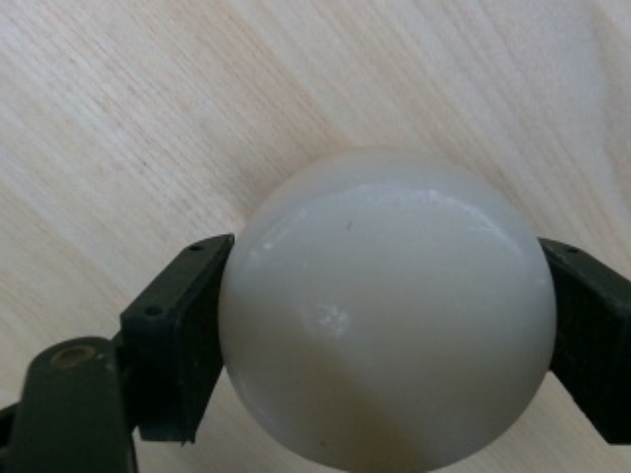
Find the depth of the glossy white ball near column 387, row 312. Reply in plain English.
Around 74 mm.
In this image, which is closer: pixel column 484, row 136 or pixel column 495, row 296? Reply in plain English.
Pixel column 495, row 296, it seems.
So how far away from us is pixel column 527, row 184 in this picture? Reply in plain English.
It's roughly 120 mm from the lens.
Need depth of pixel column 543, row 178 from the camera. Reply in plain English.
I'd say 119 mm.
What is the depth value of pixel column 620, row 190? Reply in plain English.
Looks like 119 mm.
Quick check: how far is the glossy white ball near column 387, row 312 from pixel column 527, row 184? Reply in plain English.
Just about 72 mm.
Determine the distance from pixel column 543, row 178 to pixel column 142, row 54. Reply in plain English.
They're about 115 mm apart.
Can you tell how far pixel column 137, row 247 is from the camera? Reply in plain English.
Depth: 130 mm.
